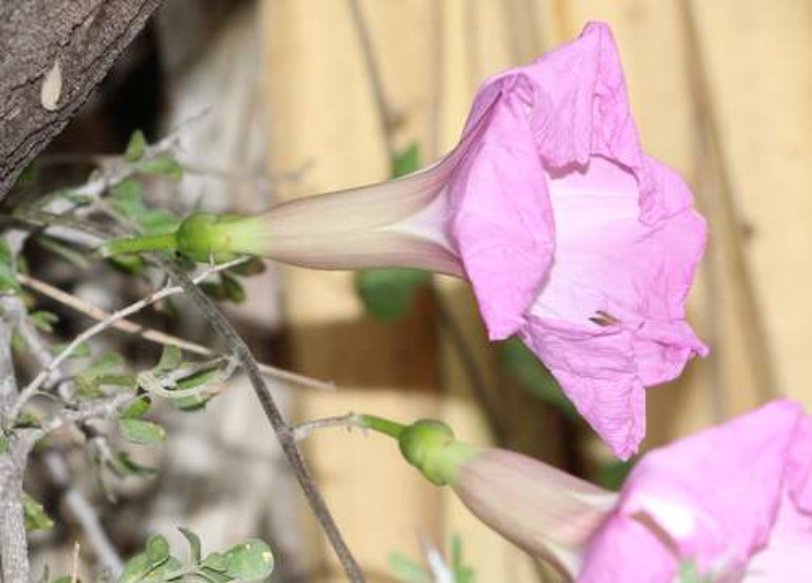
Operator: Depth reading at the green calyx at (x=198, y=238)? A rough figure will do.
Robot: About 29cm.
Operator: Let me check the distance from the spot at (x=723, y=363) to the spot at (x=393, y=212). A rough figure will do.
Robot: They're about 20cm apart.
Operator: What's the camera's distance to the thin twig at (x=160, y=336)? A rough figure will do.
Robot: Around 32cm.
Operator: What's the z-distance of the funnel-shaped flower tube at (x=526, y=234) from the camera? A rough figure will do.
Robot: About 26cm.
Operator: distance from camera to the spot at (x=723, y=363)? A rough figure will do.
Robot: Depth: 47cm.
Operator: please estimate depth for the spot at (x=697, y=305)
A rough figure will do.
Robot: Somewhere near 47cm.
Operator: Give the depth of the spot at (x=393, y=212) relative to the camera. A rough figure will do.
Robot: Its depth is about 29cm.
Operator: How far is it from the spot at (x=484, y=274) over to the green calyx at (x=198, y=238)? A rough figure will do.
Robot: I get 5cm.
